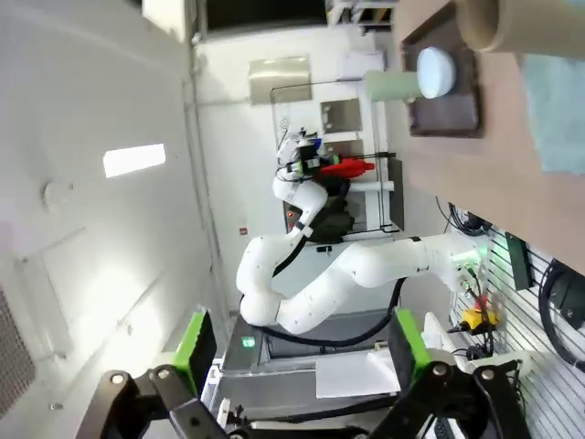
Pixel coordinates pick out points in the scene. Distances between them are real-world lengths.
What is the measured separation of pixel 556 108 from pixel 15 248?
187.1 centimetres

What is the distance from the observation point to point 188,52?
3912 mm

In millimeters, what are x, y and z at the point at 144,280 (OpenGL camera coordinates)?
(-1242, -439, -2490)

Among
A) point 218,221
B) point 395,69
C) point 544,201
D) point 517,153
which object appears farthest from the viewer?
point 218,221

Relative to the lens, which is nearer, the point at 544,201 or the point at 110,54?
the point at 544,201

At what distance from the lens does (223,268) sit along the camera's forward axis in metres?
4.714

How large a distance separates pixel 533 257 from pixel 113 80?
2.771m

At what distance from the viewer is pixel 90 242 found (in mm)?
1822

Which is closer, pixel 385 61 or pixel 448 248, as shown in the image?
pixel 448 248

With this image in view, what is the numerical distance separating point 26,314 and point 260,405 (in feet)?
8.371

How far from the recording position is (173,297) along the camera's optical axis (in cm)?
299.6

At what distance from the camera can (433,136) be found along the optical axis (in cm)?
73.4

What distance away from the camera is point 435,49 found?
57.7 centimetres

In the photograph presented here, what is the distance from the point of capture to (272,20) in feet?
12.605

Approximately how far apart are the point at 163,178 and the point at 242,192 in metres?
1.493

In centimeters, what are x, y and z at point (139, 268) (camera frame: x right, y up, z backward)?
(-126.2, -33.6, -243.7)

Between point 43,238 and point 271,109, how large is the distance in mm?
3370

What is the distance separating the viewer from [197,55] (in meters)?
3.996

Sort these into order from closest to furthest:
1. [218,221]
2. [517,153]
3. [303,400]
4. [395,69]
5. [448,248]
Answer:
[517,153]
[448,248]
[303,400]
[395,69]
[218,221]

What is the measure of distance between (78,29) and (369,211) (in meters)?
3.915

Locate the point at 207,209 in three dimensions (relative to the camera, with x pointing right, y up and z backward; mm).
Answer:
(-1197, 219, -4293)

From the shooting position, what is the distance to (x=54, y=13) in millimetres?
1299

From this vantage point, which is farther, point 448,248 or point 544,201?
point 448,248
